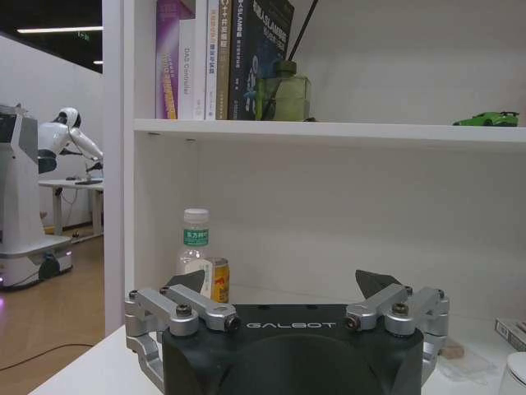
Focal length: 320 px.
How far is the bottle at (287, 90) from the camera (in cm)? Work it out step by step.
Real size ~ 9.4 cm
Opposite edges: (256, 90), (310, 90)
Size in the image = 310 - 256 = 54 px
Distance from the camera = focal length * real size / size in the image = 320 * 9.4 / 54 = 55.7 cm
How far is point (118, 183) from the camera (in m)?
0.801
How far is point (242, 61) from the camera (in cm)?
50.9
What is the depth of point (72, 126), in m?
2.857
